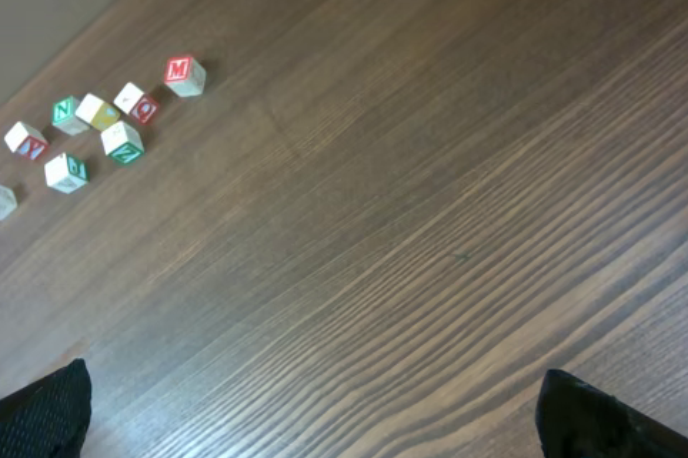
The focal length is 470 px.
Input: If a tape measure were stretched from the numbered block seen at (186, 74) to the green-lettered cube seen at (66, 121), which way would it unroll in the image, right or left?
Output: left
Input: If the green-lettered cube seen at (66, 121) were slid straight toward the numbered block seen at (186, 74), would it move left or right across the image?
Output: right
